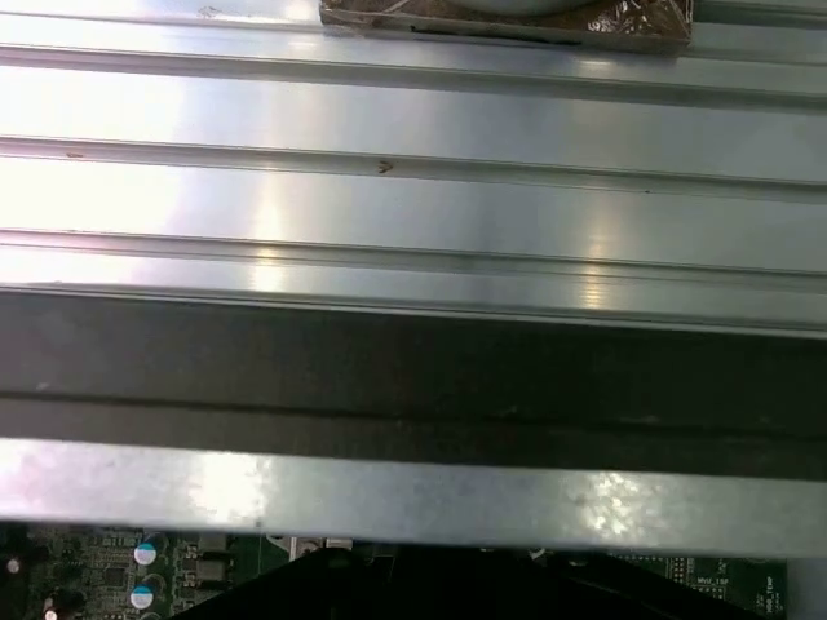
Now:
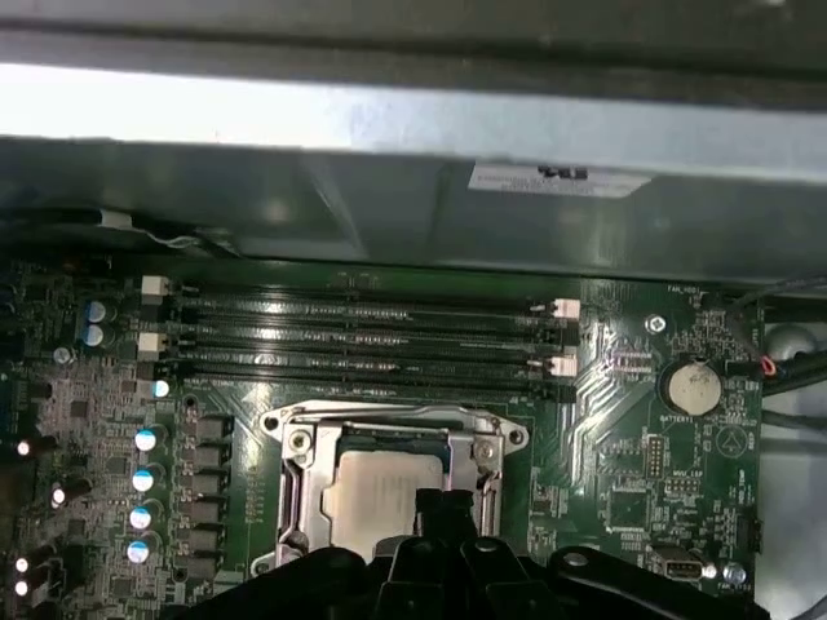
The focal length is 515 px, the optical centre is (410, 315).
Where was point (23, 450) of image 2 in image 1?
[13, 567]
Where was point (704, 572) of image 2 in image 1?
out of view
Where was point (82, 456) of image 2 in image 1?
[76, 567]
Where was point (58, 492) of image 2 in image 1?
[50, 613]
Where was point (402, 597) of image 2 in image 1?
on the gripper
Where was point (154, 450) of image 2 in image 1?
[153, 560]
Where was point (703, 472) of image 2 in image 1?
[726, 579]
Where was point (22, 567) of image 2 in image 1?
out of view
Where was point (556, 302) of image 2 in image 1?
hidden
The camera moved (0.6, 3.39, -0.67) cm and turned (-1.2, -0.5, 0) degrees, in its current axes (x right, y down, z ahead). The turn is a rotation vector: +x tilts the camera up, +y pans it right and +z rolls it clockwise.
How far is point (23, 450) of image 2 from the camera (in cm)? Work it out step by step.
Match in image 1: (13, 567)
Lens distortion: small
Without the rotation = (13, 567) rotated by (1.2, 0.5, 0) degrees = (24, 552)
Disparity in y = 552 − 450 = 102 px
Pixels from centre = 552 − 315 = 237 px
Depth = (focal length × move down − pixels from centre × move ahead) / disparity = (515 × 3.39 − 237 × (-0.67)) / 102 = (1745.85 − (-158.79)) / 102 = 1904.64 / 102 = 18.7 cm
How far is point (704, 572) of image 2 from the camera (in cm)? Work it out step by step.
Match in image 1: out of view, so can't triangulate
Depth by eye ≈ 18.4 cm
